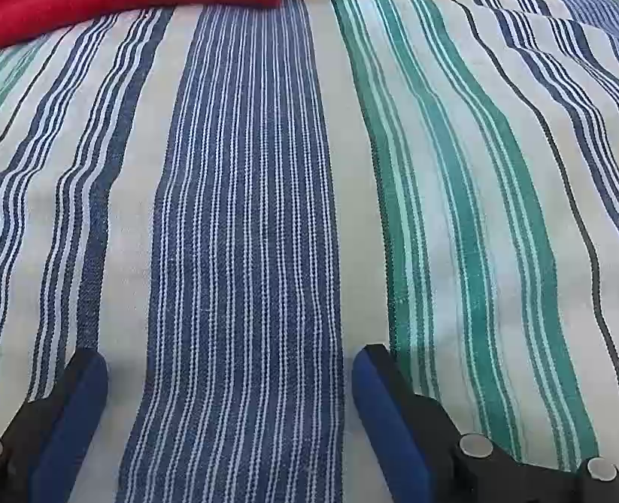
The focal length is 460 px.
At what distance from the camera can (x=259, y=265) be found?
0.396 ft

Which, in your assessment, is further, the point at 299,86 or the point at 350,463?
the point at 299,86

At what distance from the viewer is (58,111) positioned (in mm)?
163

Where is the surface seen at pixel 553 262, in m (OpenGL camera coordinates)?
(0.068, -0.003, -0.117)

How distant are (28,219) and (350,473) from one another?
121mm

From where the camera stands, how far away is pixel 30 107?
0.167m

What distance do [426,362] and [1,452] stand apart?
9.0 cm

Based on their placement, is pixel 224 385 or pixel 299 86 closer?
pixel 224 385

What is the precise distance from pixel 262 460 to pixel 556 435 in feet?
0.222

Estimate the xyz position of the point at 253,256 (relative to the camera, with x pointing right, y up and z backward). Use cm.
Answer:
(-1.5, -0.1, -12.2)

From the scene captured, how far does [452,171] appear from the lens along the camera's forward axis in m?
0.136

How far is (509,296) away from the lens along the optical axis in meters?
0.112

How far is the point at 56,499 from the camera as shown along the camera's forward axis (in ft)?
0.219

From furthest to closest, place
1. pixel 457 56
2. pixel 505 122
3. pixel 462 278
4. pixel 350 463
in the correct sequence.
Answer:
pixel 457 56 → pixel 505 122 → pixel 462 278 → pixel 350 463

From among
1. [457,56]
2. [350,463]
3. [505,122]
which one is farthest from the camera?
[457,56]

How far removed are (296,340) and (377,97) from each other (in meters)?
0.096

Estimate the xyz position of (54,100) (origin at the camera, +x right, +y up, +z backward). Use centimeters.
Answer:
(-10.5, 6.5, -16.8)

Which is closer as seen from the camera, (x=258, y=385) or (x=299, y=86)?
(x=258, y=385)

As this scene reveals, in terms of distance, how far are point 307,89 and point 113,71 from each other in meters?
0.085

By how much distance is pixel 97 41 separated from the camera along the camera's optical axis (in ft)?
0.637

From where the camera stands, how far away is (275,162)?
14.2 centimetres

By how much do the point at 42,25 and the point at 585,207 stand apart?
10.85 inches

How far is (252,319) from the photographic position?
11.2 cm
